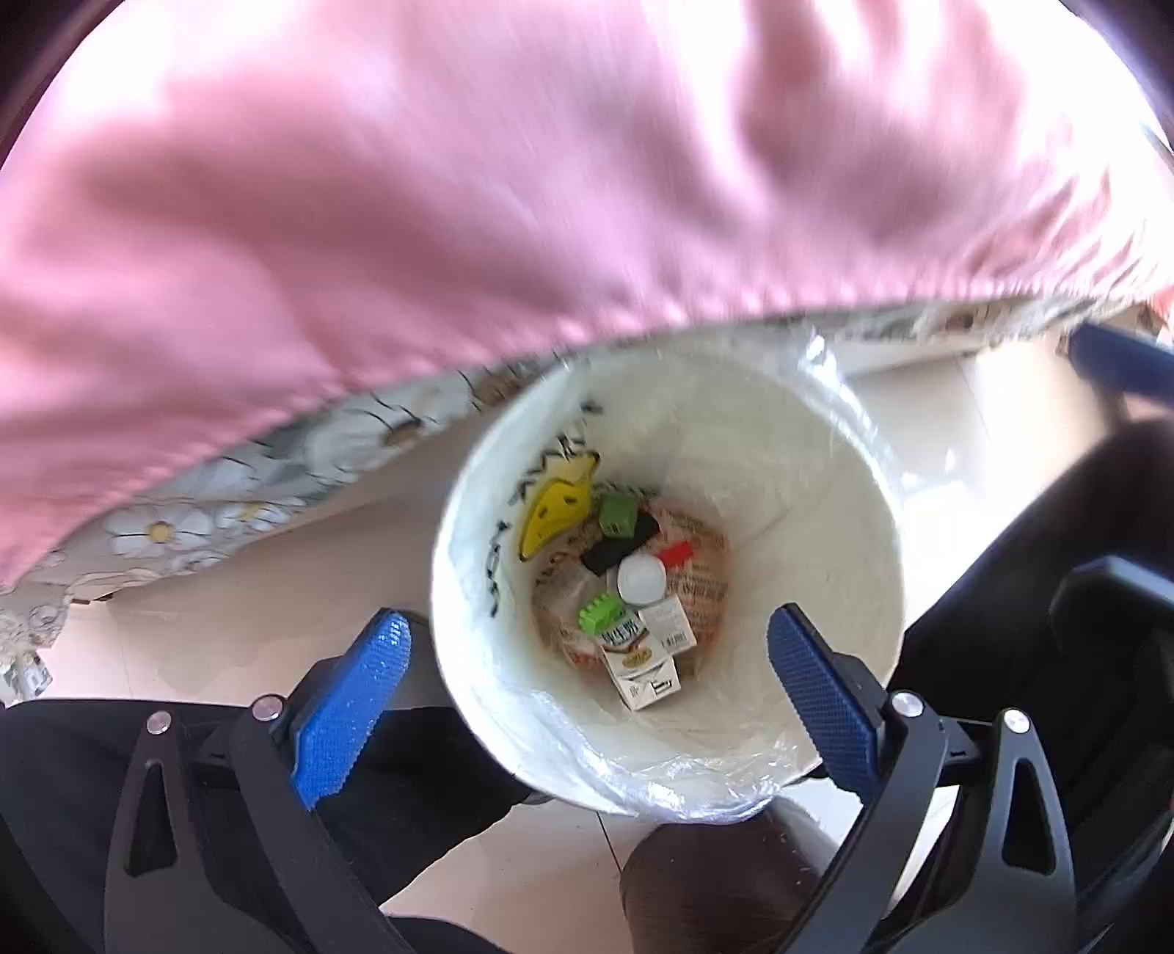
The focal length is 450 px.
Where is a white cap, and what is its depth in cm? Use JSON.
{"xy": [640, 578], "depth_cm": 42.3}
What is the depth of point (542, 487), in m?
0.31
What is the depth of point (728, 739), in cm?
22.9
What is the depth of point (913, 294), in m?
0.13
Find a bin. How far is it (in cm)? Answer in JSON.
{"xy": [844, 514], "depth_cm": 24.0}
